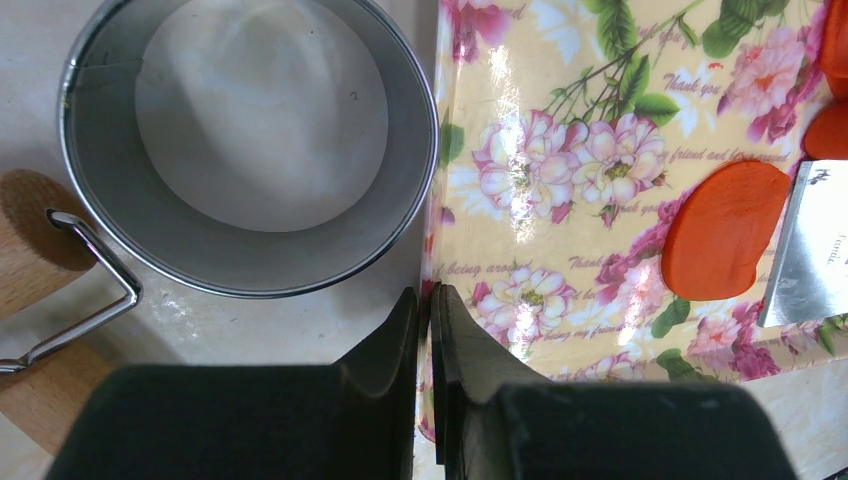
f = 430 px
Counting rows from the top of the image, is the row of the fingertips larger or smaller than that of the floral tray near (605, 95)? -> larger
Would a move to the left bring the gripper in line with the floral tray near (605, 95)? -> no
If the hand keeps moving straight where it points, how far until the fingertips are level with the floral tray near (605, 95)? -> 46 mm
